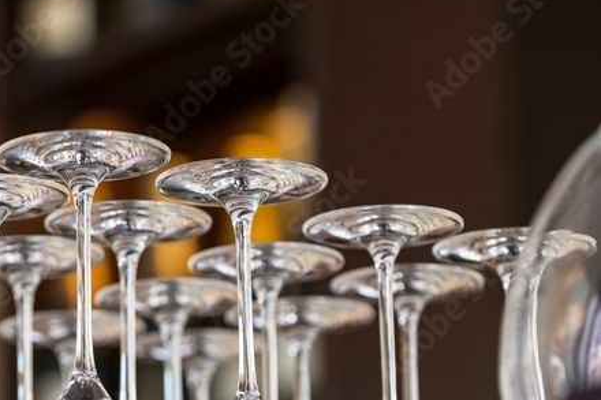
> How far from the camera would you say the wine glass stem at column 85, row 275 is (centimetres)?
About 141.2 centimetres
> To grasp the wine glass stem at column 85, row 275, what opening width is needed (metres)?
About 0.007 metres
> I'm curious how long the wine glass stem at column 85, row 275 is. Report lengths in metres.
About 0.087 metres
